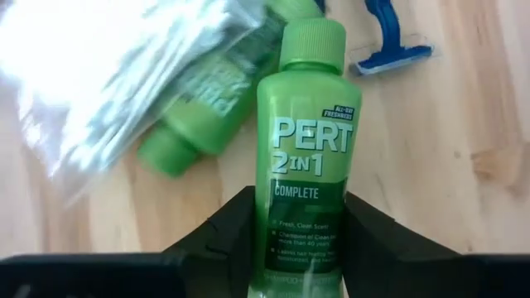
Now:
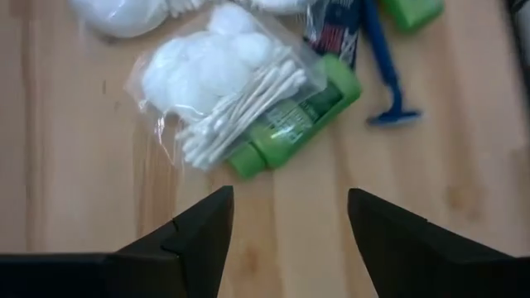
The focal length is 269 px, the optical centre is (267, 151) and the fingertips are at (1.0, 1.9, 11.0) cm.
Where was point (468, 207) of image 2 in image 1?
[506, 177]
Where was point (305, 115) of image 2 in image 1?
[237, 70]
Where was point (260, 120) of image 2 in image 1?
[171, 92]
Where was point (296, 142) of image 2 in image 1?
[231, 113]
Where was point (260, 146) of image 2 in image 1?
[176, 129]
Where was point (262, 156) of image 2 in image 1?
[183, 142]
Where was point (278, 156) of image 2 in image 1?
[207, 138]
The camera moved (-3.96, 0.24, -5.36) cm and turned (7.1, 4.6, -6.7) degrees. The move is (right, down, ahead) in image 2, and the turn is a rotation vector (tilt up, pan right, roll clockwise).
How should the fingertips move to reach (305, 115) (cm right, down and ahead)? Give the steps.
In image 1: (237, 70)
Lens distortion: small
Corrected for the turn = (237, 70) rotated by (-7.1, -4.6, 6.7) degrees = (224, 100)
Disparity in x = 224 - 305 = -81 px
Pixels from centre = 224 - 267 = -43 px
Depth = (focal length * move right - pixels from centre * move ahead) / disparity = (269 * (-3.96) - (-43) * (-5.36)) / (-81) = (-1065.24 - 230.48) / (-81) = -1295.72 / (-81) = 16.0 cm
Right of the camera = (x - centre x) * depth / focal length = (305 - 267) * 16.0 / 269 = 2.3 cm
Down from the camera = (y - centre y) * depth / focal length = (115 - 151) * 16.0 / 269 = -2.1 cm
From the fingertips = (right, down, depth) - fingertips = (2.3, -2.1, 16.0) - (1.0, 1.9, 11.0) = (1.3, -4.0, 5.0) cm
Would closing now pinch that exact spot? no
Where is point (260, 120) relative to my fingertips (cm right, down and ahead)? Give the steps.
In image 1: (171, 92)
Lens distortion: small
Corrected for the turn = (171, 92) rotated by (-7.1, -4.6, 6.7) degrees = (154, 113)
Disparity in x = 154 - 260 = -106 px
Pixels from centre = 154 - 267 = -113 px
Depth = (focal length * move right - pixels from centre * move ahead) / disparity = (269 * (-3.96) - (-113) * (-5.36)) / (-106) = (-1065.24 - 605.68) / (-106) = -1670.92 / (-106) = 15.8 cm
Right of the camera = (x - centre x) * depth / focal length = (260 - 267) * 15.8 / 269 = -0.4 cm
Down from the camera = (y - centre y) * depth / focal length = (120 - 151) * 15.8 / 269 = -1.8 cm
From the fingertips = (right, down, depth) - fingertips = (-0.4, -1.8, 15.8) - (1.0, 1.9, 11.0) = (-1.4, -3.7, 4.8) cm
Would closing now pinch that exact spot? no
